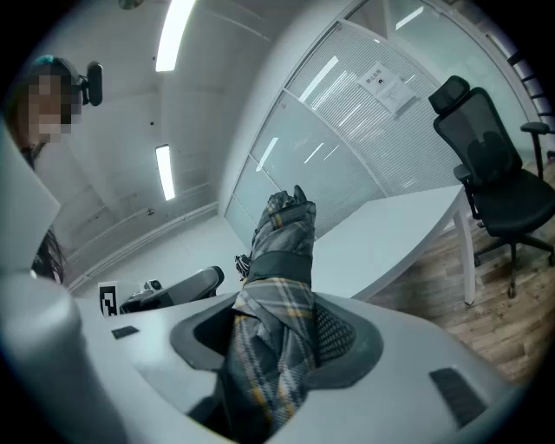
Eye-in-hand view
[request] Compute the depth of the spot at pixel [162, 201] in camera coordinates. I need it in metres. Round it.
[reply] Close to 2.26 metres.
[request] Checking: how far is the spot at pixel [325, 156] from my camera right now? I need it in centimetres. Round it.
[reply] Around 129 centimetres.
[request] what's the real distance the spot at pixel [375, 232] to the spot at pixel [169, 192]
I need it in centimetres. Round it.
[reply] Roughly 269 centimetres.
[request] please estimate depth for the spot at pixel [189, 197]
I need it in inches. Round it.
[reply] Maybe 110 inches.
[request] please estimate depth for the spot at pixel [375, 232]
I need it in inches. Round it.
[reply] That's 23 inches.
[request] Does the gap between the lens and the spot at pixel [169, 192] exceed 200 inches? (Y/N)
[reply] N
